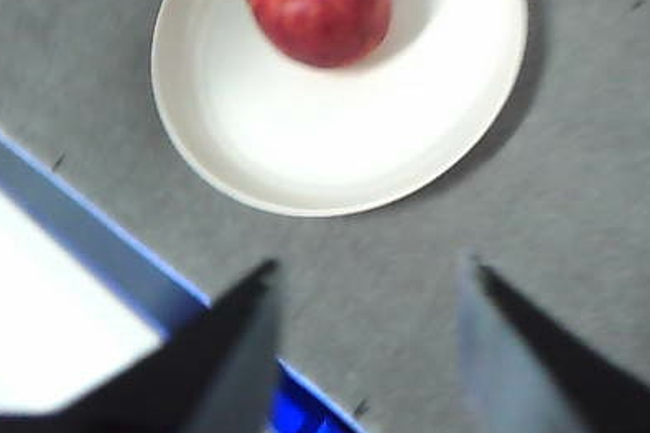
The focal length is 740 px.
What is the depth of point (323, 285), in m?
0.375
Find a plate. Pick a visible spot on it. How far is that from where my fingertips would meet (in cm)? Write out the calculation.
Where the fingertips would meet: pixel (389, 310), depth ≈ 12.3 cm
Plate: pixel (288, 135), depth ≈ 40.0 cm
Forward = object depth − fingertip depth = 40.0 − 12.3 = 27.7 cm
Right of the fingertips ≈ -5.2 cm
Down from the fingertips ≈ -2.8 cm
Distance = √(forward² + right² + down²) = √(27.7² + (-5.2)² + (-2.8)²) = 28.3 cm
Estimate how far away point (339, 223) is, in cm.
38.5
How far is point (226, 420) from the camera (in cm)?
9.2
